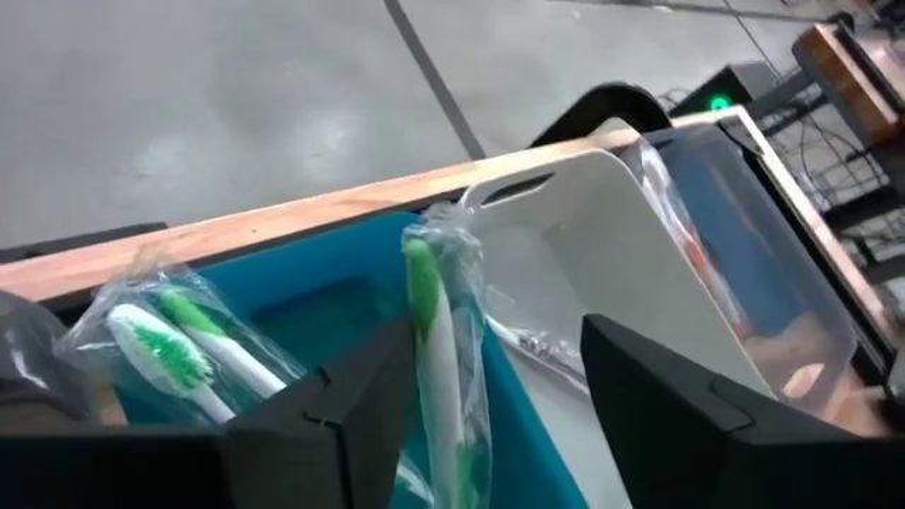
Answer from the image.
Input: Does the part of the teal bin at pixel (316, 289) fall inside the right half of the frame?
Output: No
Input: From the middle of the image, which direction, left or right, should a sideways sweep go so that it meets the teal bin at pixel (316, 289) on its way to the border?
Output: Left
